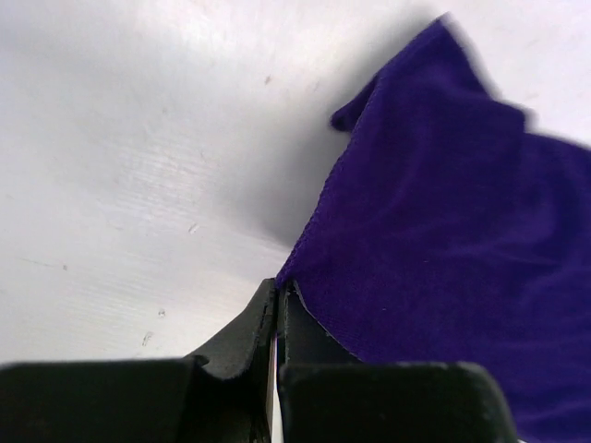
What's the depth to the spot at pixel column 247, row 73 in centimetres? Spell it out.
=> eighteen centimetres
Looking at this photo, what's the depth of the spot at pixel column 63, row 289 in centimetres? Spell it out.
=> twenty-one centimetres
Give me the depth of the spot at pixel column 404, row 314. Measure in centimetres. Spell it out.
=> twenty-two centimetres
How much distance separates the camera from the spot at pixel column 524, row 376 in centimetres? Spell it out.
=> twenty-six centimetres
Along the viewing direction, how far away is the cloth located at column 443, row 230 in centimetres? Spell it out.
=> twenty-one centimetres
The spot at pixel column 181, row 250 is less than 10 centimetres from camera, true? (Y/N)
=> N
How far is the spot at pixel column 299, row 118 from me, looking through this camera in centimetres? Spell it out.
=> nineteen centimetres
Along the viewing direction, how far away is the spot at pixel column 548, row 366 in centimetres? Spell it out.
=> twenty-six centimetres
